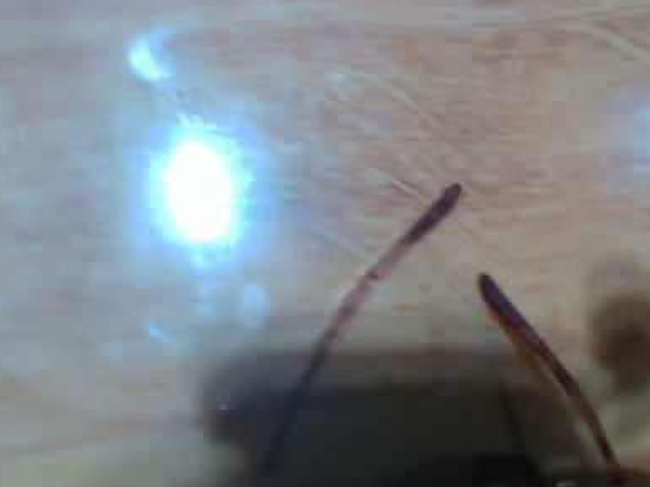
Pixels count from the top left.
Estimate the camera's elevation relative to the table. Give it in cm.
The camera is at 21.1 cm.
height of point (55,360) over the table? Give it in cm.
It's 0.0 cm up.
